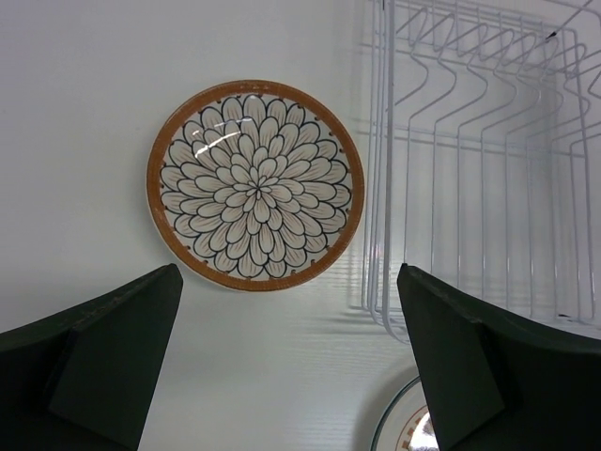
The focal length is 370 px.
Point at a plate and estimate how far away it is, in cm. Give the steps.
Position in the image: (255, 185)
Endpoints: (178, 108), (332, 262)
Apparent size = √((332 - 178)² + (262 - 108)²) = 218 px
True size ≈ 20.6 cm
Depth = focal length · true size / apparent size = 370 · 20.6 / 218 = 35.0 cm
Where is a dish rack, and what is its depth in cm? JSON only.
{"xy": [485, 131], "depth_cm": 44.4}
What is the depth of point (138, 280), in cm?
12.2
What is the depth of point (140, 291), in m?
0.112
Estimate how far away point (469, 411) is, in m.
0.086
